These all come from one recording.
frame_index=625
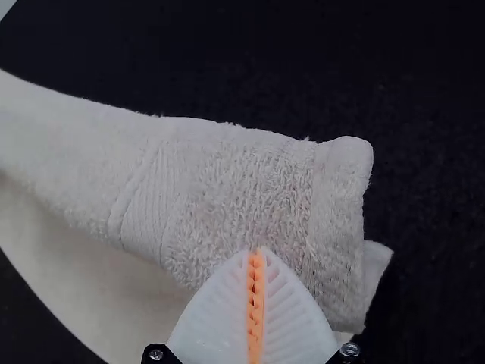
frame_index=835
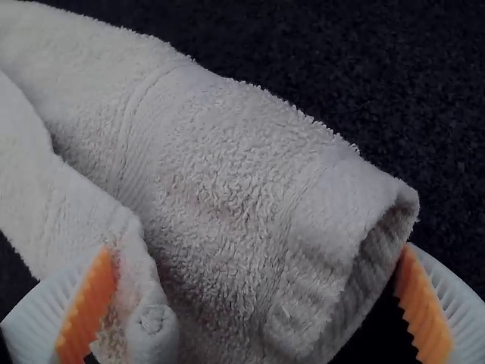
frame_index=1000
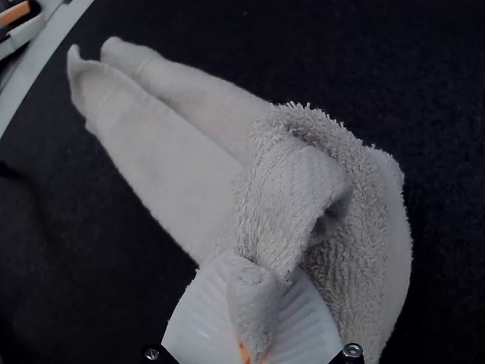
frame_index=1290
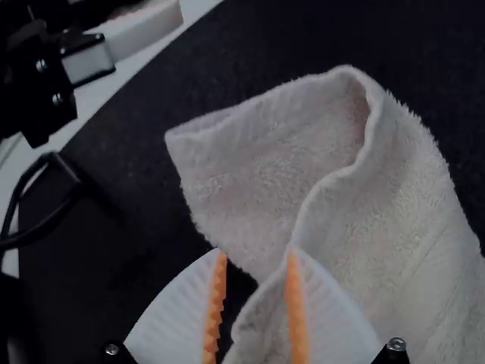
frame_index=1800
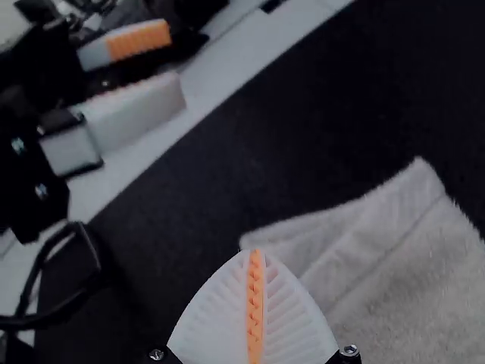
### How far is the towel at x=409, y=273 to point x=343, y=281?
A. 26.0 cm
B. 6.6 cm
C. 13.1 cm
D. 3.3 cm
D. 3.3 cm

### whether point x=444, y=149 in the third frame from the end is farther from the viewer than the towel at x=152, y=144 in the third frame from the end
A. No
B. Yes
A. No

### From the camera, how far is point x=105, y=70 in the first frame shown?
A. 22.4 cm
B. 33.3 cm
B. 33.3 cm

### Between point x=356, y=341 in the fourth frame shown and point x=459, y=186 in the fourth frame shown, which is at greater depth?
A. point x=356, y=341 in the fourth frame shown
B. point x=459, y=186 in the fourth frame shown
B. point x=459, y=186 in the fourth frame shown

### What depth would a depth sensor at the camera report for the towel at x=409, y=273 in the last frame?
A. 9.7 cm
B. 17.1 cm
B. 17.1 cm

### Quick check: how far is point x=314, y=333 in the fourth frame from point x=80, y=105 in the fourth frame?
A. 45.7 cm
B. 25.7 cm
A. 45.7 cm

